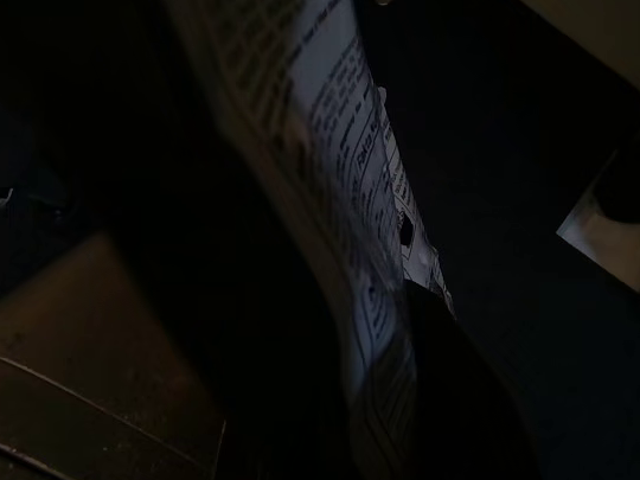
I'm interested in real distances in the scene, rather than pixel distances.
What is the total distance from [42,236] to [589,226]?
66.9 centimetres

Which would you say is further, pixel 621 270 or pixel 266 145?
pixel 621 270

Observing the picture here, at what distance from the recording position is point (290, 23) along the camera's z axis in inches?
1.88

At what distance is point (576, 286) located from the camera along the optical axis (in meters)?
0.62

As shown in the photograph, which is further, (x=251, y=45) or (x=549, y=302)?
(x=549, y=302)

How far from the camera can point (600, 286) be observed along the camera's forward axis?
0.62 m

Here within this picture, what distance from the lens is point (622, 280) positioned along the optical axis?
62.0cm

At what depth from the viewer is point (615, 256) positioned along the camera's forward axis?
61.8 cm

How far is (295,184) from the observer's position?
0.05 metres

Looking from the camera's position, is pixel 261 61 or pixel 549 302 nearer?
pixel 261 61

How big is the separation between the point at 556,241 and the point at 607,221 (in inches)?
2.60

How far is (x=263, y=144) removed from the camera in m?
0.05

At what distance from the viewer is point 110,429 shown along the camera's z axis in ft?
0.34

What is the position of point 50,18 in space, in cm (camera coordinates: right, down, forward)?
(-2.2, -1.8, 3.8)

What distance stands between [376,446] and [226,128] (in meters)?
0.05

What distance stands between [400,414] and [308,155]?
0.04 meters

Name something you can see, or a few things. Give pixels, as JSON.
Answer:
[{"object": "printed packet", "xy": [336, 154]}]

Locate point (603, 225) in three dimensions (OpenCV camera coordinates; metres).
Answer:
(0.362, -0.018, 0.615)
